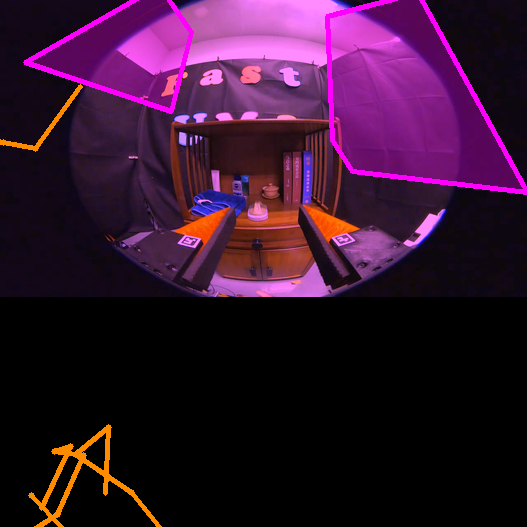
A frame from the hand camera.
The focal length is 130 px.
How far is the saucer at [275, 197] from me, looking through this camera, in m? ~0.632 m.
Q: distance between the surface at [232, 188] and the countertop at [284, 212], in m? ~0.318 m.
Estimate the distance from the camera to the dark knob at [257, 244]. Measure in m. ~0.369 m.
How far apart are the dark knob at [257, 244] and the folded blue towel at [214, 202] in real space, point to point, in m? ~0.239 m.
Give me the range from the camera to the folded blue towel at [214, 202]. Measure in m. ~0.454 m.
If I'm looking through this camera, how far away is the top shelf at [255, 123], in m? ~0.389 m.
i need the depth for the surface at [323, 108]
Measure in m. ~1.133 m.
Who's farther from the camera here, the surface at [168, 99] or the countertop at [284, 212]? The surface at [168, 99].
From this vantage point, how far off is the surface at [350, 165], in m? ~0.890 m.
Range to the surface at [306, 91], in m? ~1.114 m.
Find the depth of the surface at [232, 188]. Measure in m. ~0.673 m.
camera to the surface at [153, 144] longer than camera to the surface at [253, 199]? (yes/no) Yes.
